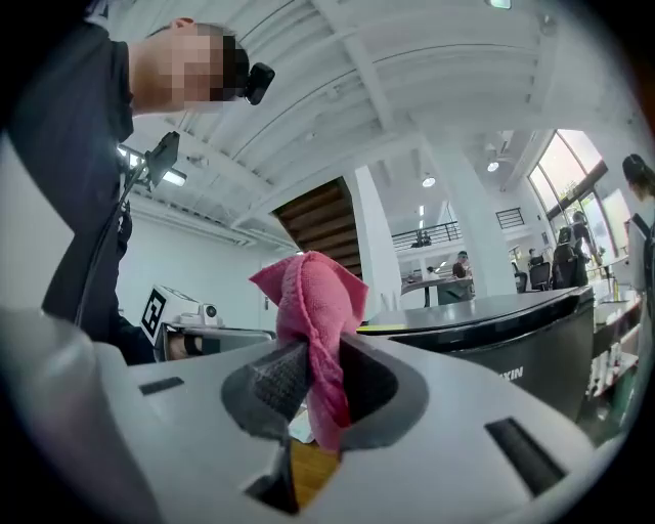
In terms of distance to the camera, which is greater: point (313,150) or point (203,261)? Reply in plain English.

Looking at point (313,150) and point (203,261), the one further back is point (203,261).

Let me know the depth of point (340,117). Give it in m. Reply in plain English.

The distance between the lens and point (340,117) is 1.22 m.

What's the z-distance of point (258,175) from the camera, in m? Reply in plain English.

Measured from the camera, point (258,175) is 1.89 m away.

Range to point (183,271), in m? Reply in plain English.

The z-distance from the camera to point (183,271) is 2.11 m.

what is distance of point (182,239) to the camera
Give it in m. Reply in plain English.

In camera coordinates, point (182,239) has a depth of 2.16 m.

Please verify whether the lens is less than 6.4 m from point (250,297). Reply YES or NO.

YES.

